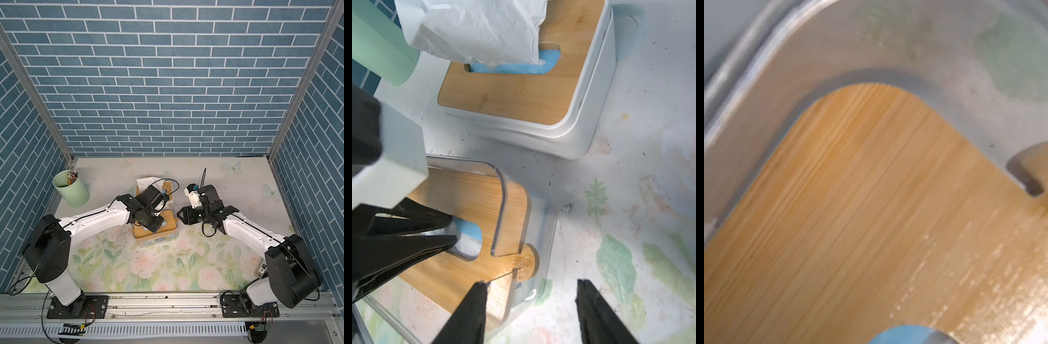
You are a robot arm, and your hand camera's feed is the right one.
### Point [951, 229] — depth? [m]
0.094m.

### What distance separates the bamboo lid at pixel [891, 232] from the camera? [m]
0.092m.

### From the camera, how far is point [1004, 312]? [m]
0.093m.

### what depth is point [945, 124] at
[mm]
97mm.

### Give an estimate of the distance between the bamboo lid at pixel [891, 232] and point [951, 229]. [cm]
1.4cm.

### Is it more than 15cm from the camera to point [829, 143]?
No.

